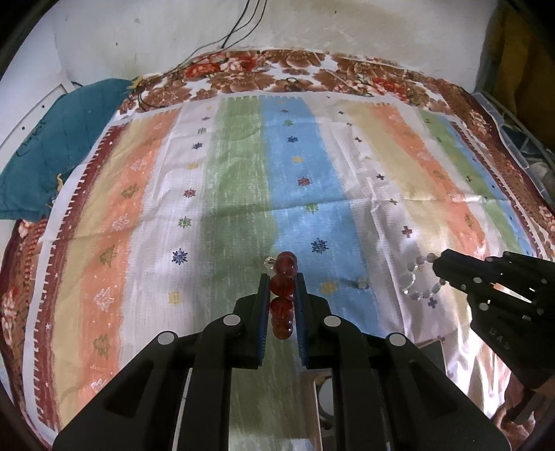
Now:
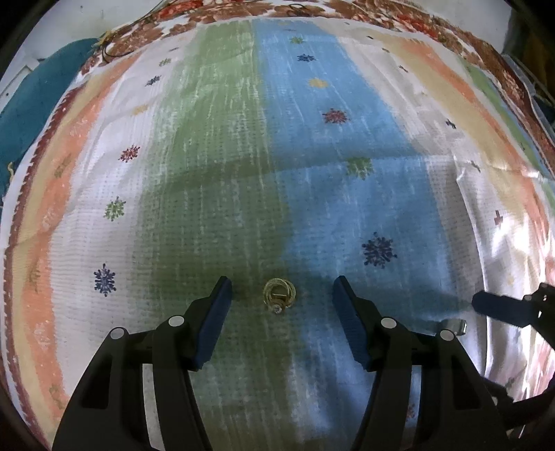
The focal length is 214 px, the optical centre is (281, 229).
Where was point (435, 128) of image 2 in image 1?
[365, 182]
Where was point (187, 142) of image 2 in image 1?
[227, 192]
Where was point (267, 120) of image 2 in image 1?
[268, 184]
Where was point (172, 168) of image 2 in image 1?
[219, 205]
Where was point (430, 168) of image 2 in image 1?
[353, 206]
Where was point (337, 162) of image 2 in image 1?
[300, 206]
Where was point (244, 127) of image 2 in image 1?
[257, 187]
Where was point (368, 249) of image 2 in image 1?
[314, 245]
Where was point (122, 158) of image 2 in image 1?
[185, 195]
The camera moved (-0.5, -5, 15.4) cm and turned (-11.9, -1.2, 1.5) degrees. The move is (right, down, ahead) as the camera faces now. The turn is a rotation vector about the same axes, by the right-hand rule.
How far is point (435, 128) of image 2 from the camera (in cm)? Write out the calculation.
Match in image 1: (365, 182)
Lens distortion: too large to triangulate
Depth ≈ 15.4 cm
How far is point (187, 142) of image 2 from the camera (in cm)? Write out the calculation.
Match in image 1: (227, 192)
Lens distortion: too large to triangulate
Depth ≈ 14.9 cm
